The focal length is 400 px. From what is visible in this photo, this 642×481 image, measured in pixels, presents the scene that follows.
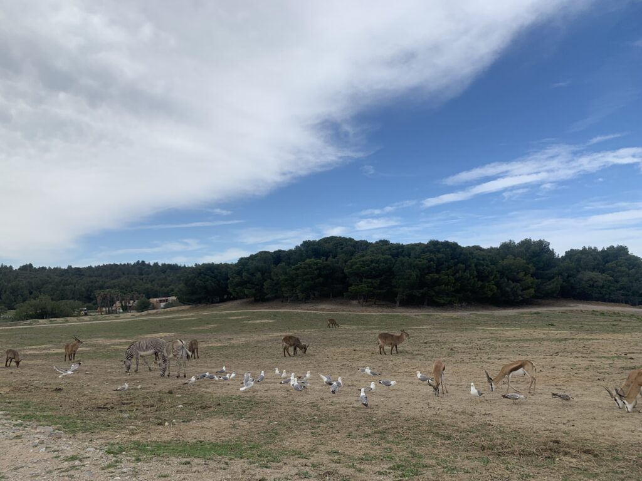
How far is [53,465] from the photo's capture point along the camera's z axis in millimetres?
6781

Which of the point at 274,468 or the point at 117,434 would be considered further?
the point at 117,434

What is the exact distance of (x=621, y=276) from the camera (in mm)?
76125

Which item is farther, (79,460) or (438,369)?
(438,369)

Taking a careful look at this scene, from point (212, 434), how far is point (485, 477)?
18.3ft

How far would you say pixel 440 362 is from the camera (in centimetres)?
1226

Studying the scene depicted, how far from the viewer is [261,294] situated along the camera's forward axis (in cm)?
7469

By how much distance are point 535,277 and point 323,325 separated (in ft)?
171

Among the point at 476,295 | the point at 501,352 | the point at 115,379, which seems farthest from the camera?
the point at 476,295

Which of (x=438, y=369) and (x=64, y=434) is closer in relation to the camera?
(x=64, y=434)

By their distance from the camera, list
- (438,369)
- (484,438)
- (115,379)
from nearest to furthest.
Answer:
(484,438) < (438,369) < (115,379)

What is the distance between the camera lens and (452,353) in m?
20.4

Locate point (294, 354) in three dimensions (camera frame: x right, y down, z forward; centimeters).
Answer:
(-148, 636, 2239)

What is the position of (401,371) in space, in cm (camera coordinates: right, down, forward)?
(330, 535, 1647)

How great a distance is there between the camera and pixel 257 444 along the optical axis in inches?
320

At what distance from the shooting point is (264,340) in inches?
1180

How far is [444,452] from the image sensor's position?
7562 mm

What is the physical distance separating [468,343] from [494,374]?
958cm

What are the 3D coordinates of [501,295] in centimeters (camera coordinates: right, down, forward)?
(3016, 918, 6738)

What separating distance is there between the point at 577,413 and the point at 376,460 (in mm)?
5874

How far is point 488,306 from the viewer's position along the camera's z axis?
220 ft

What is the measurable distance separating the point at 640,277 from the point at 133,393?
3543 inches

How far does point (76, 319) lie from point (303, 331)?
4741cm
